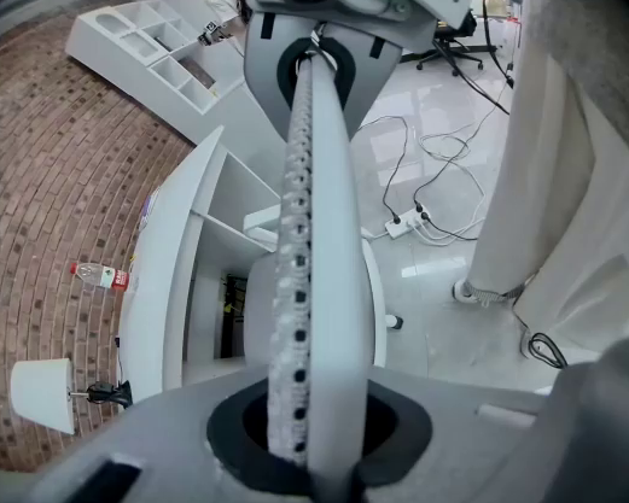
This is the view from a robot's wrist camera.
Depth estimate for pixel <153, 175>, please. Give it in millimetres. 910 mm
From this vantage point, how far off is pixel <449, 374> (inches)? 21.4 in
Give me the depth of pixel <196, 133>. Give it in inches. 42.9 in
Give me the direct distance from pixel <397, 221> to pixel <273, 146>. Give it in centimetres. 107.0 cm
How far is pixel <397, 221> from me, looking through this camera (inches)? 34.3 in
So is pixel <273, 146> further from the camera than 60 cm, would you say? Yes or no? yes
